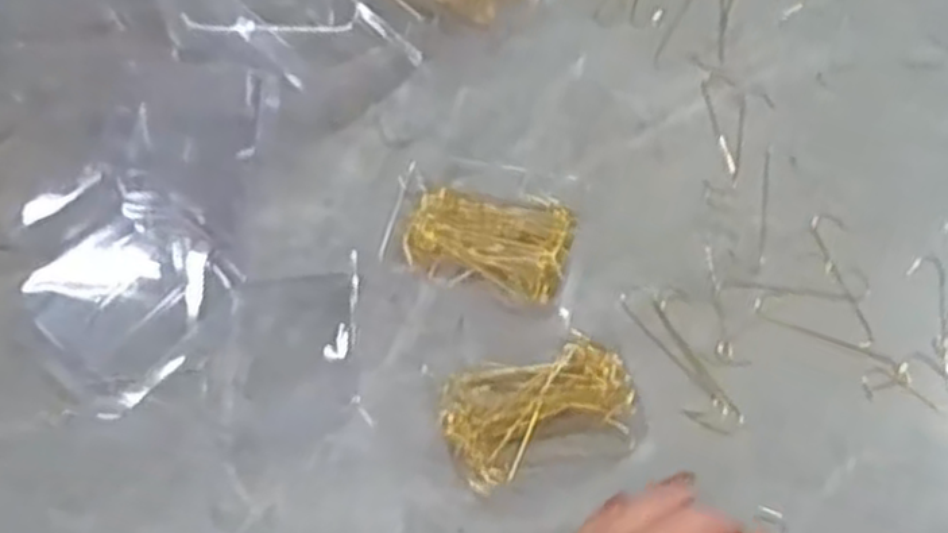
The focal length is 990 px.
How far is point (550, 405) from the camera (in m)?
0.375
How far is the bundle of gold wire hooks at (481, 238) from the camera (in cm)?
41.3
